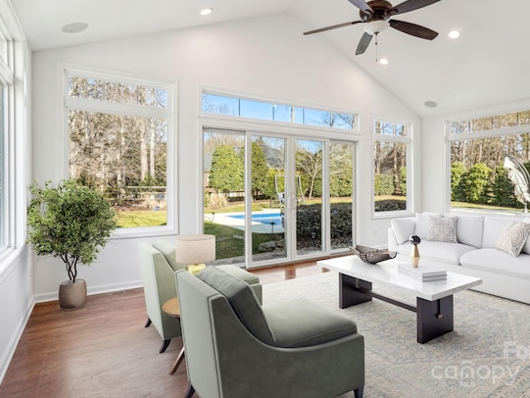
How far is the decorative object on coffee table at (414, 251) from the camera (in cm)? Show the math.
Opposite edges: (415, 234), (415, 267)
Actual size: about 32.0 cm
Apparent size = 267 - 234 = 33 px
Focal length: about 350 px
Depth = focal length * actual size / apparent size = 350 * 32.0 / 33 = 339.4 cm
